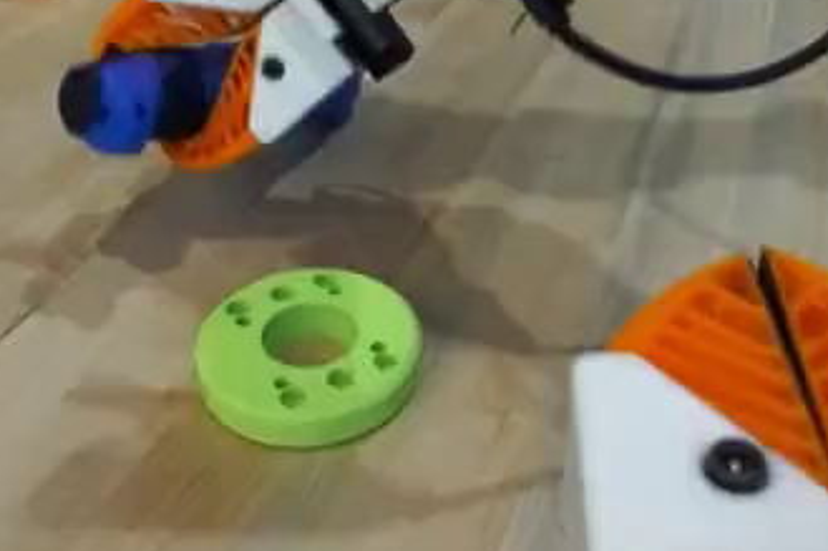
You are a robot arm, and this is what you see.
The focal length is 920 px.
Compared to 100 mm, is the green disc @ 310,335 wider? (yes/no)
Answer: no
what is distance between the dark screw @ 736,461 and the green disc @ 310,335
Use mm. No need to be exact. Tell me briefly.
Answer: Best guess: 297 mm.
